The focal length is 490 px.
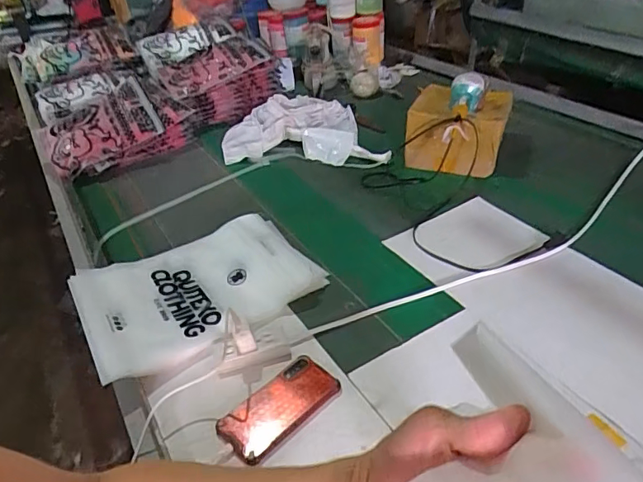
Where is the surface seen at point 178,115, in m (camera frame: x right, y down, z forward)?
(-0.384, -0.338, 1.316)

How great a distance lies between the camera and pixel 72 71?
1438 millimetres

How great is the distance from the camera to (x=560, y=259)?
34.28 inches

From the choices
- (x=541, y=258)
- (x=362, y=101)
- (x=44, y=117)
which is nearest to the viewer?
(x=541, y=258)

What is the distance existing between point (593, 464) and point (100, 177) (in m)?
1.232

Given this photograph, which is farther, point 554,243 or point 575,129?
point 575,129

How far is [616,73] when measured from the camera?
1.828 meters

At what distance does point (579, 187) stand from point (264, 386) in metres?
0.759

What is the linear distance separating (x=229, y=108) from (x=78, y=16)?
1.081 metres

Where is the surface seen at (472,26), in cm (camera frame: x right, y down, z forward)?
(69.1, -98.2, 227.7)

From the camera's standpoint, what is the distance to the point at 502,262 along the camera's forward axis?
881 millimetres

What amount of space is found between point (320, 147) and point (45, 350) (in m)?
1.505

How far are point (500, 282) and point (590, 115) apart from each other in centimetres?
83.0

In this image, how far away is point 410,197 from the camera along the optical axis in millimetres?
1046

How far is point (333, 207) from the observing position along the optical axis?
1.132 meters

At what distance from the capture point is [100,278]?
0.866m

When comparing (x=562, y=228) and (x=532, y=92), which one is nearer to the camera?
(x=562, y=228)

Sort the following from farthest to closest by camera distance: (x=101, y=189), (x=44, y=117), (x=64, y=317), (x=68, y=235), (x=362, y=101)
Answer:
(x=64, y=317) > (x=362, y=101) > (x=44, y=117) > (x=101, y=189) > (x=68, y=235)

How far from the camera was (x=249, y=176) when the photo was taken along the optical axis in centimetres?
124.6

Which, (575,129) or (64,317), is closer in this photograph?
(575,129)

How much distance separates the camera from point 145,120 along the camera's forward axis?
1.264 meters

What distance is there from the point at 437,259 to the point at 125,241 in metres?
0.654

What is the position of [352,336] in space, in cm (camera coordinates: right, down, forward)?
(4.9, 15.4, 79.6)
